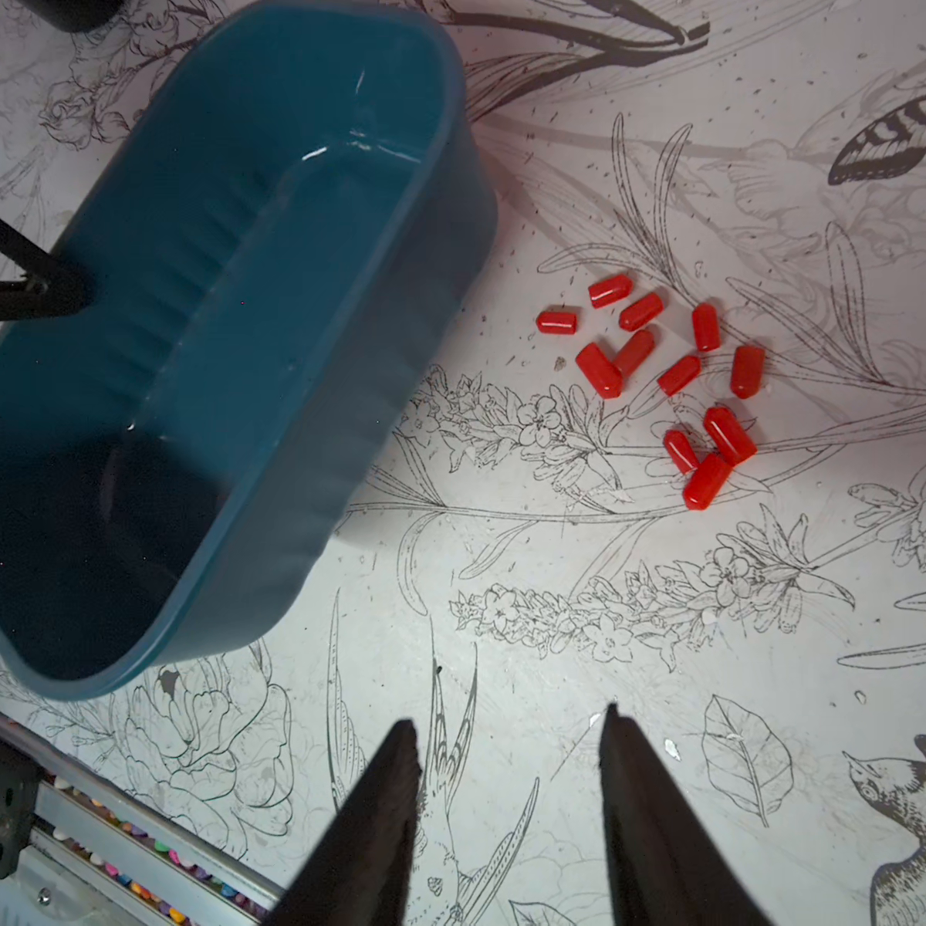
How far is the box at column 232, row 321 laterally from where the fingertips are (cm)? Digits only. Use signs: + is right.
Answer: -14
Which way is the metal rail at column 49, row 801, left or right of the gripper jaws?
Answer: left
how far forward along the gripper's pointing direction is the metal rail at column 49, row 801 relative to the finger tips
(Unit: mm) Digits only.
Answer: 142
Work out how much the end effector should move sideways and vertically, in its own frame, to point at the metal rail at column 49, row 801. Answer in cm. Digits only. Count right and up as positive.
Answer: (-30, -25)
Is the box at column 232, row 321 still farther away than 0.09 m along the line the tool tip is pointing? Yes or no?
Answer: Yes.
